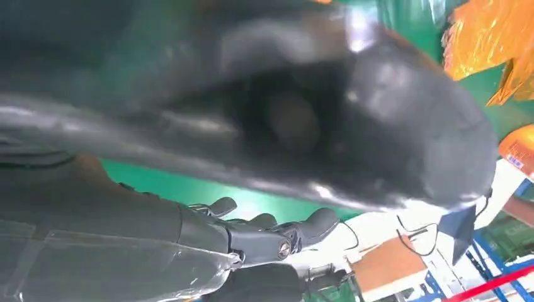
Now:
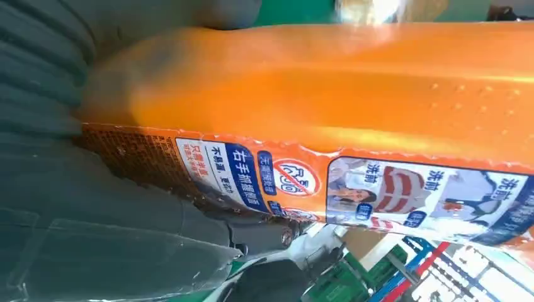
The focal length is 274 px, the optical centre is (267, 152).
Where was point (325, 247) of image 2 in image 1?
[331, 265]
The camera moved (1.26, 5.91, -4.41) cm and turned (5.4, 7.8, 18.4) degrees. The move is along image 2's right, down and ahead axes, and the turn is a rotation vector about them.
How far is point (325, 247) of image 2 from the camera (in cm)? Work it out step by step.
Match in image 1: (331, 265)
Lens distortion: small
Corrected for the turn = (331, 265) rotated by (-5.4, -7.8, -18.4) degrees = (331, 271)
Parallax in y = 271 - 247 = 24 px
Pixels from centre = 271 - 152 = 119 px
Depth = (focal length · move down - pixels from centre · move ahead) / parallax = (274 · 5.91 - 119 · (-4.41)) / 24 = (1619.34 - (-524.79)) / 24 = 2144.13 / 24 = 89.3 cm
